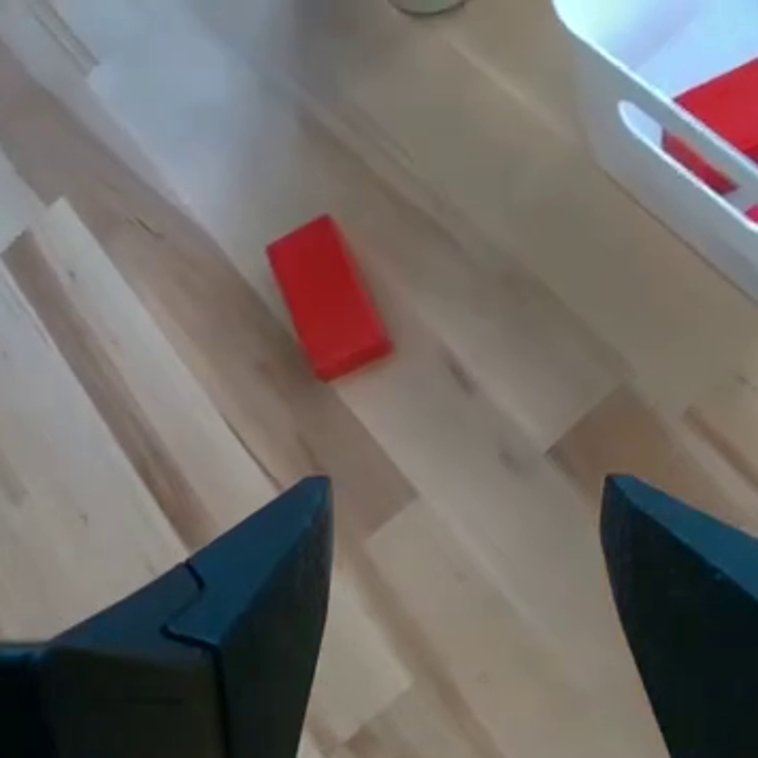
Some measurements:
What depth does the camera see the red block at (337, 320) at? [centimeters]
27.2 centimeters
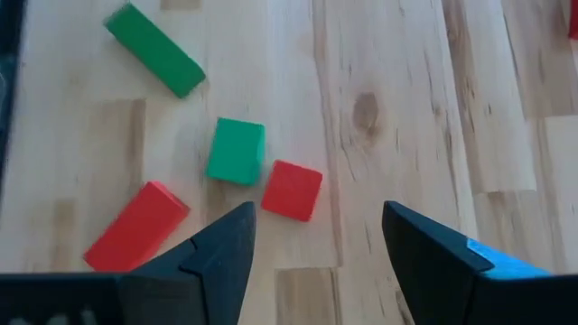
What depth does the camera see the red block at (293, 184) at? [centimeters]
16.6 centimeters
